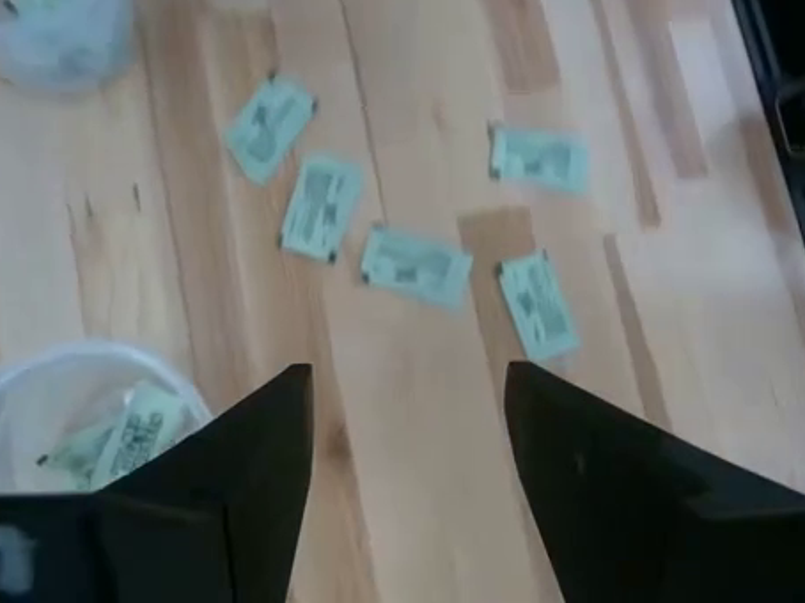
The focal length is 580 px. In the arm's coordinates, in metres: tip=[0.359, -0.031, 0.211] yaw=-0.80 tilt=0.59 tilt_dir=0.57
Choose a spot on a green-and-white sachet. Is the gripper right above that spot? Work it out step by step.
Green-and-white sachet: at (527, 275)
Going straight down, the gripper lands at: (333, 410)
Gap right in the picture ≈ 0.116 m
Gap up in the picture ≈ 0.079 m
Picture right, in the arm's axes = (cos(yaw), sin(yaw)) = (cos(-0.80), sin(-0.80)) = (0.697, -0.717)
Picture up, in the arm's axes = (-sin(yaw), cos(yaw)) = (0.717, 0.697)
Move = gap right * picture right + gap up * picture up = 0.116 * (0.697, -0.717) + 0.079 * (0.717, 0.697) = (0.137, -0.028) m
New position = tip + move = (0.359, -0.031) + (0.137, -0.028) = (0.496, -0.059) m
Distance to move = sqrt(0.137^2 + (-0.028)^2) = 0.140 m
Lined up (within 0.02 m)? 0.140 >= 0.02, so no
